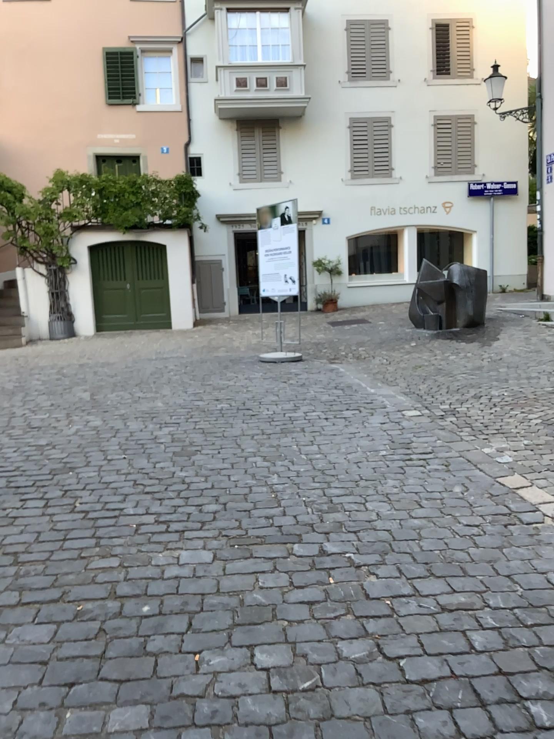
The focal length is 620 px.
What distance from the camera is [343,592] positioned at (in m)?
2.46

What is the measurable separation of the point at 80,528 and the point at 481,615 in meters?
1.96

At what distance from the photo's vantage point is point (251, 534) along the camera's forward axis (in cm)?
303

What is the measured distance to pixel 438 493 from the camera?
3.46 metres

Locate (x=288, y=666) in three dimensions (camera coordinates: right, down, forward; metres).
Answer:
(0.04, 0.99, 2.01)

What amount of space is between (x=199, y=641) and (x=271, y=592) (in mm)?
406

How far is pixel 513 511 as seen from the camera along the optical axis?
3191mm

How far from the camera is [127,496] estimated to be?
3588 millimetres

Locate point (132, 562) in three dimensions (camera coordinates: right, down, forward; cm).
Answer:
(-64, 90, 276)

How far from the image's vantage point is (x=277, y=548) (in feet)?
9.39

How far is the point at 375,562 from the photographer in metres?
2.69

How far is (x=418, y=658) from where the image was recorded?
2.05 meters

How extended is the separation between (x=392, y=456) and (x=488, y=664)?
2197mm

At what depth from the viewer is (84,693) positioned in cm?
191

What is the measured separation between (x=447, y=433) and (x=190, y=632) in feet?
9.70

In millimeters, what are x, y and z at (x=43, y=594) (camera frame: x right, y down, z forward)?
(-943, 946, 2510)
